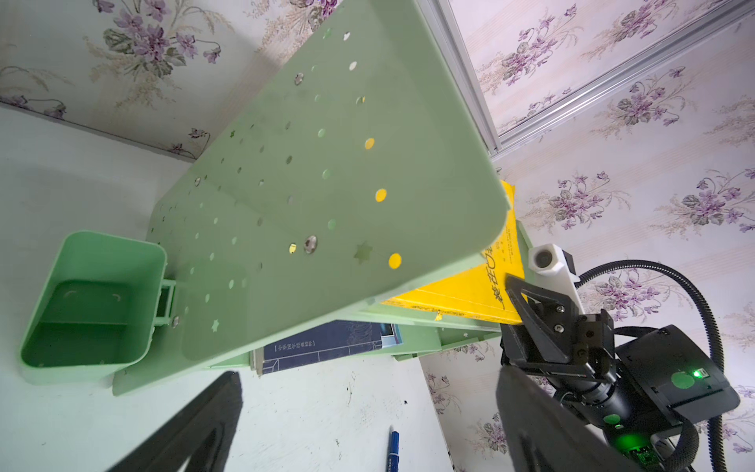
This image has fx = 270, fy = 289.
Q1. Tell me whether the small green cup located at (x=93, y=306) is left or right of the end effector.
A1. Left

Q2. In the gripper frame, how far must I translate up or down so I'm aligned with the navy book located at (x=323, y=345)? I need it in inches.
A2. Down 5.6 in

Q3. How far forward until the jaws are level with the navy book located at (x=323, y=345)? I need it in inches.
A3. 5.7 in

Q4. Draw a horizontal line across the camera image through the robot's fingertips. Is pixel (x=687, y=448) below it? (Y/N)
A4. Y

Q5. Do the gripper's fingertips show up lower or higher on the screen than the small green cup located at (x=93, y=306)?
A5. Lower

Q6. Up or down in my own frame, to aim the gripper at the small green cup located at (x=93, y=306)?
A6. Down

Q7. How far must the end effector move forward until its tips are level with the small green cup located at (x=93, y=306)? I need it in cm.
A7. 13.6 cm

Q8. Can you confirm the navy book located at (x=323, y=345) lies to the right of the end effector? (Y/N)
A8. N

